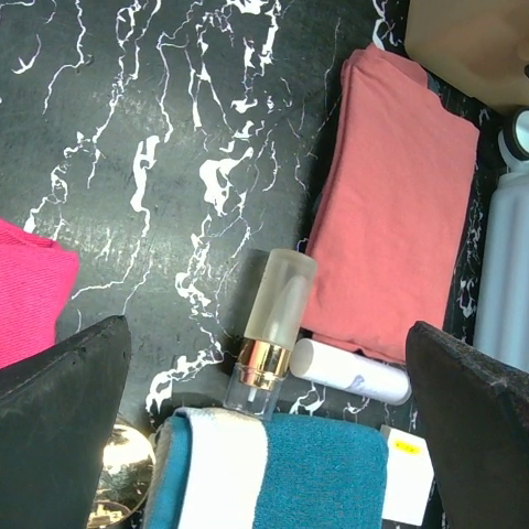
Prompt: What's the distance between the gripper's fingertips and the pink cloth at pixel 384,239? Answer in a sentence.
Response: From the fingertips, the distance to the pink cloth at pixel 384,239 comes to 277 mm.

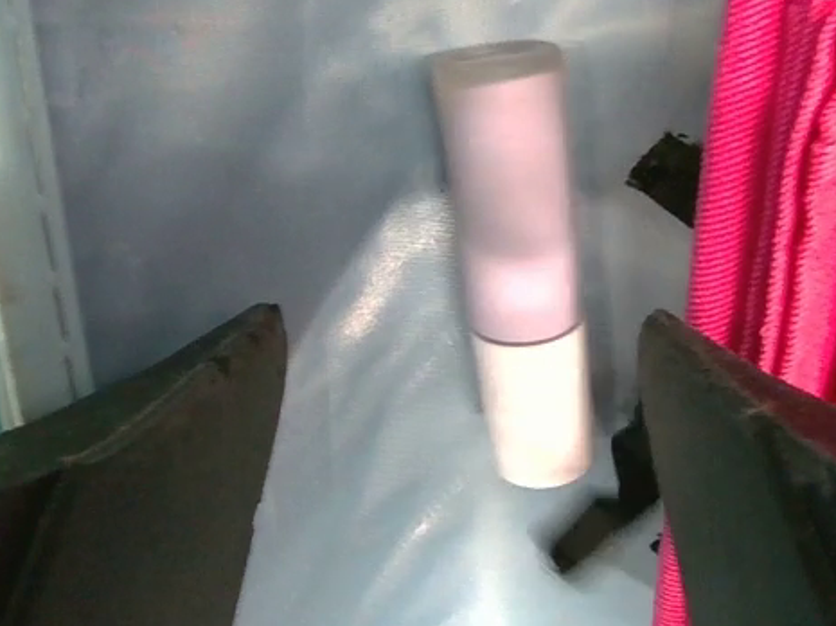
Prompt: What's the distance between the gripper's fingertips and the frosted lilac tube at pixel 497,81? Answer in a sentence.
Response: From the fingertips, the distance to the frosted lilac tube at pixel 497,81 comes to 59 mm.

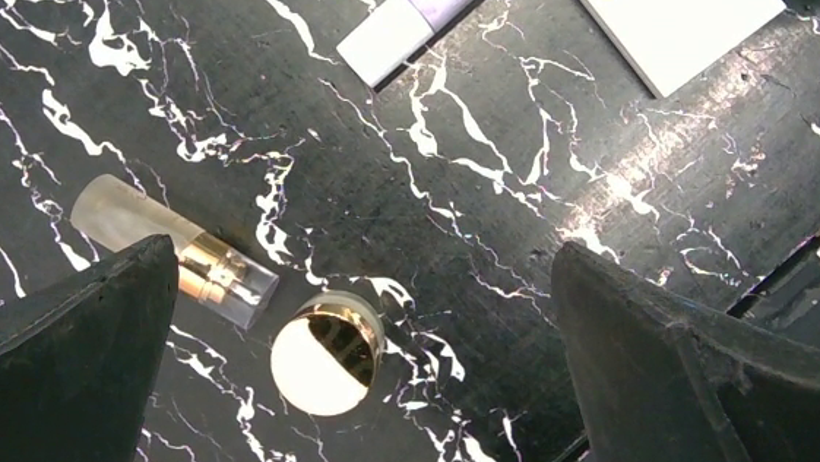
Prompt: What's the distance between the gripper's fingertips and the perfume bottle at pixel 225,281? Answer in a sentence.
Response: From the fingertips, the distance to the perfume bottle at pixel 225,281 comes to 216 mm.

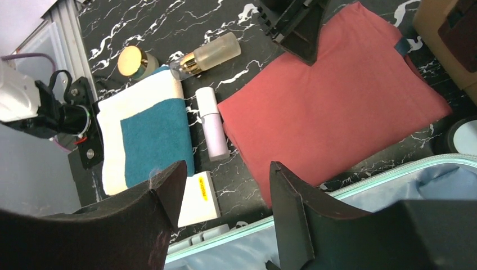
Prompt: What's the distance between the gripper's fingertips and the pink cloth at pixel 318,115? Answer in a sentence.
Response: From the fingertips, the distance to the pink cloth at pixel 318,115 comes to 216 mm.

